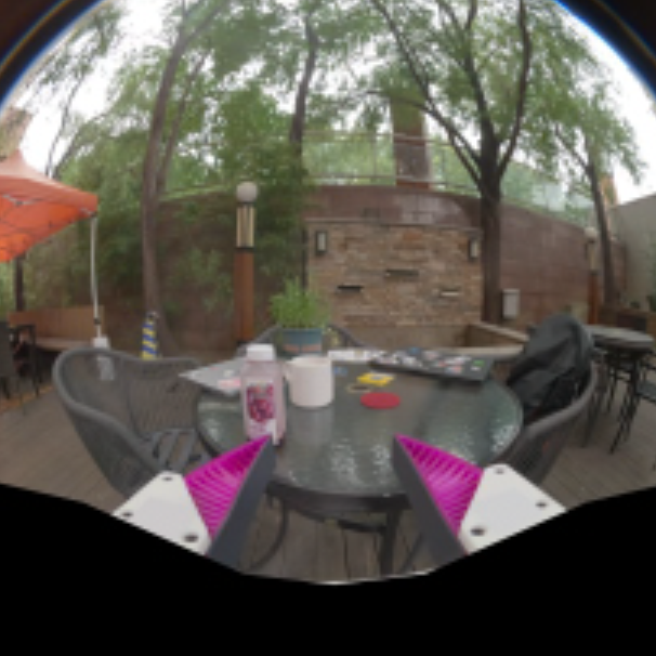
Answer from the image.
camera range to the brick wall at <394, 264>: 369 cm
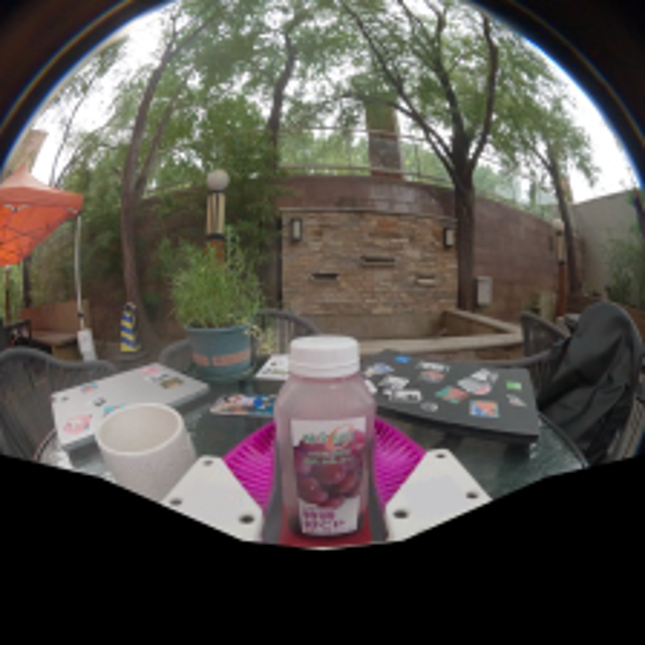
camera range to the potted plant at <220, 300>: 48 cm
